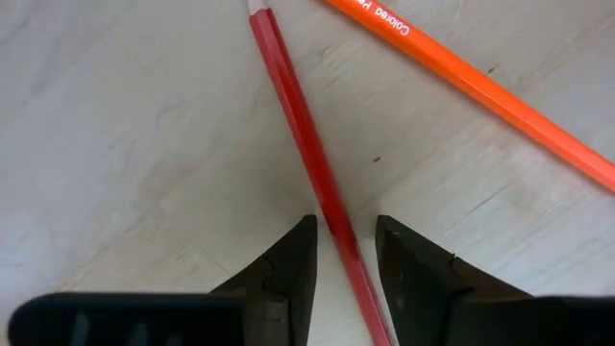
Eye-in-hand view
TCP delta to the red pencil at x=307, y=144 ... Left by 0.4 inches, up by 1.3 inches and back by 0.5 inches
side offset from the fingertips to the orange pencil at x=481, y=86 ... Right by 1.4 inches
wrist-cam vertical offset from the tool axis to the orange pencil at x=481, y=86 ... Up by 1.9 inches
